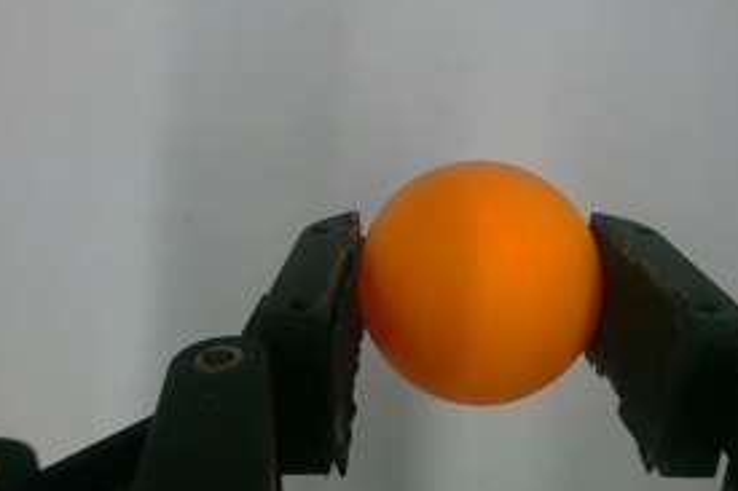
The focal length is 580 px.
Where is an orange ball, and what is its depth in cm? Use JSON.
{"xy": [476, 269], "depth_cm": 7.5}
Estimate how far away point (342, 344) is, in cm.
7.4
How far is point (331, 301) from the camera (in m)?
0.07
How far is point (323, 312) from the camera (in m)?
0.07
